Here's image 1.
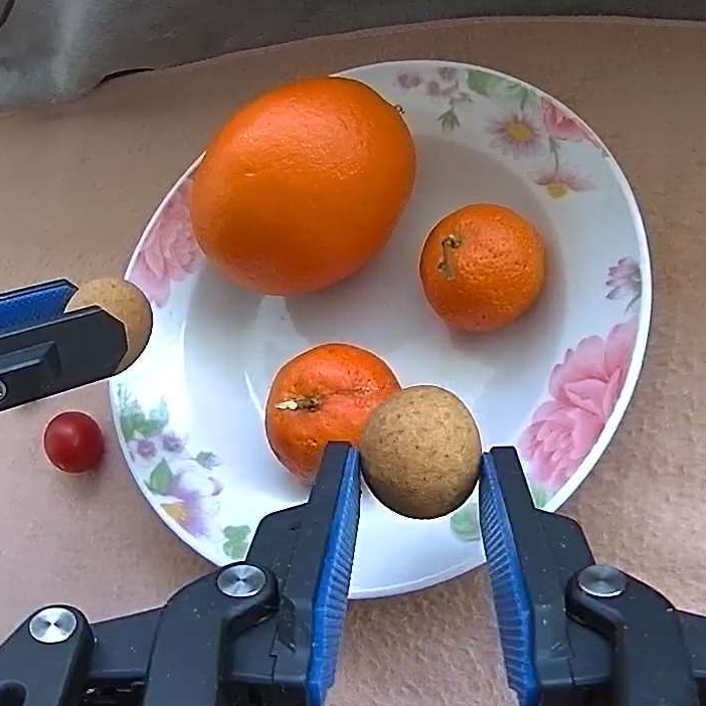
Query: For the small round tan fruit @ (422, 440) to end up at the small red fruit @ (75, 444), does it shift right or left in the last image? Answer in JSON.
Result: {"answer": "left"}
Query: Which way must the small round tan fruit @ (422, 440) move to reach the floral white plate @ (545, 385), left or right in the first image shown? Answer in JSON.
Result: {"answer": "right"}
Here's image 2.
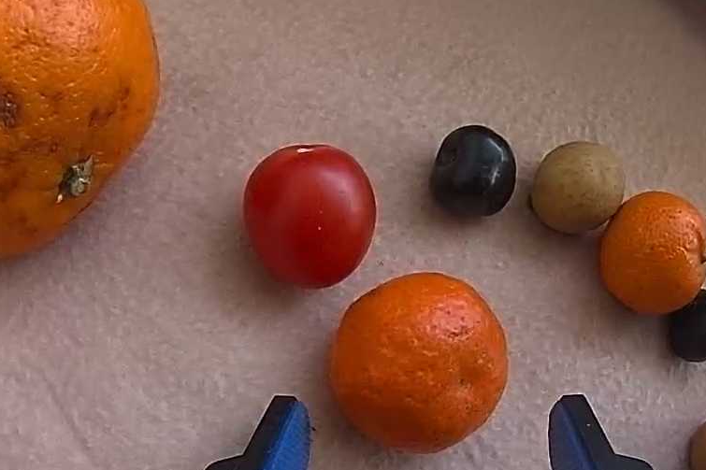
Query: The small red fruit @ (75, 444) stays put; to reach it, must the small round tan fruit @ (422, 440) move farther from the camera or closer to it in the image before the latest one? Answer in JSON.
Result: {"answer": "farther"}
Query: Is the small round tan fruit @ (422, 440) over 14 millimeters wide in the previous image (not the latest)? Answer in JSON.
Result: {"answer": true}
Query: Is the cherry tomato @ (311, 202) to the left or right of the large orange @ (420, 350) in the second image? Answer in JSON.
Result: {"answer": "left"}
